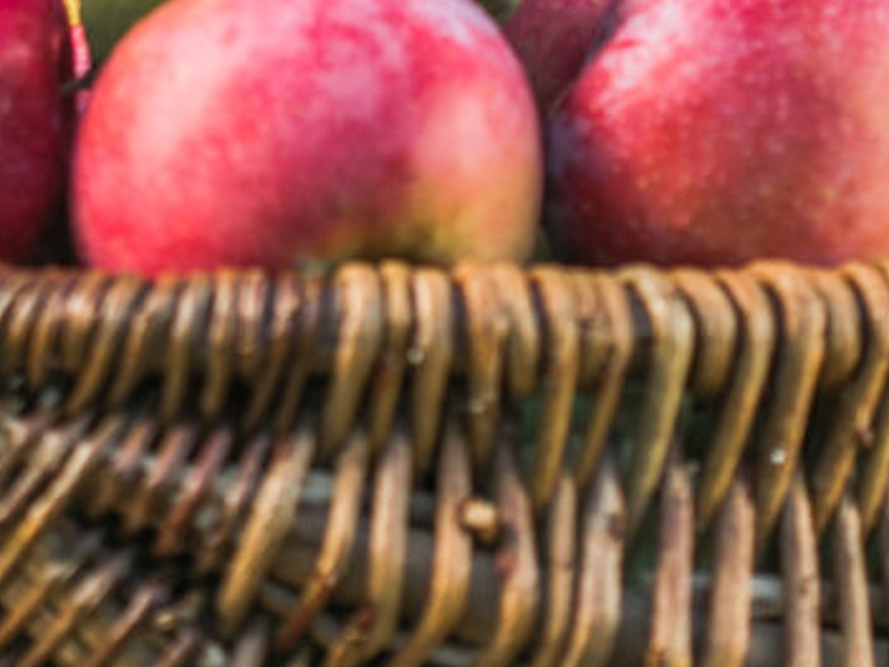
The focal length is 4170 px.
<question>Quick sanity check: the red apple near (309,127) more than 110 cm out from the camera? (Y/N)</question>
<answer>N.</answer>
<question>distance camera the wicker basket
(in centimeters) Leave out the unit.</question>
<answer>63.1</answer>
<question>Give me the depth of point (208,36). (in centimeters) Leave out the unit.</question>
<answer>66.3</answer>
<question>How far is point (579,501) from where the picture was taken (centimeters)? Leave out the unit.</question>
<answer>64.0</answer>
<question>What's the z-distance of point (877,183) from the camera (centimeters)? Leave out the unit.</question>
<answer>68.5</answer>
